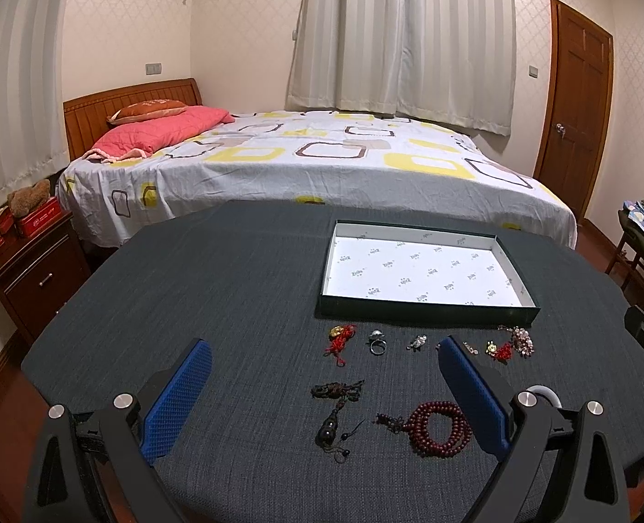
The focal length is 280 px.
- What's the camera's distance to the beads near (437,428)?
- 232 mm
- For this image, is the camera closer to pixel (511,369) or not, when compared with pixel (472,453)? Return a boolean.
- false
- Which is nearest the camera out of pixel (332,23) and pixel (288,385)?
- pixel (288,385)
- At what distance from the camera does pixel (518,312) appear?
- 323 mm
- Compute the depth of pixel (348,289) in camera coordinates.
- 408 mm
